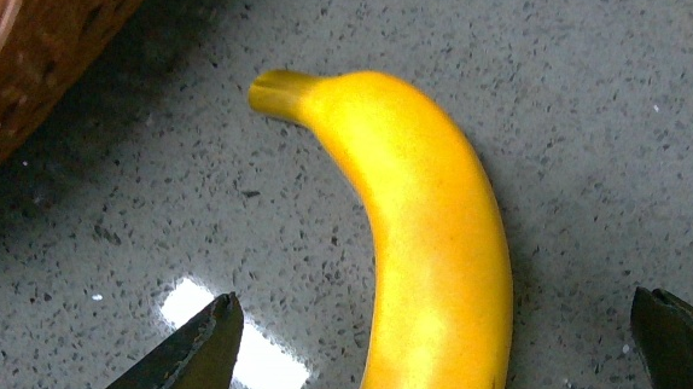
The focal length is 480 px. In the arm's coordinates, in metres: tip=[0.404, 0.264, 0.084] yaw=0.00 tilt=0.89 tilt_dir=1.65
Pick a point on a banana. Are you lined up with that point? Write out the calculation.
Banana: at (430, 300)
Spot straight below the gripper: (421, 312)
Gap right in the picture ≈ 0.002 m
Gap up in the picture ≈ 0.002 m
Picture right, in the arm's axes = (cos(yaw), sin(yaw)) = (cos(0.00), sin(0.00)) = (1.000, 0.000)
Picture up, in the arm's axes = (-sin(yaw), cos(yaw)) = (0.000, 1.000)
Move = gap right * picture right + gap up * picture up = 0.002 * (1.000, 0.000) + 0.002 * (0.000, 1.000) = (0.002, 0.002) m
Goal = tip + move = (0.404, 0.264) + (0.002, 0.002) = (0.406, 0.266) m
Length of the move = sqrt(0.002^2 + 0.002^2) = 0.003 m
Lined up (within 0.02 m)? 0.003 < 0.02, so yes
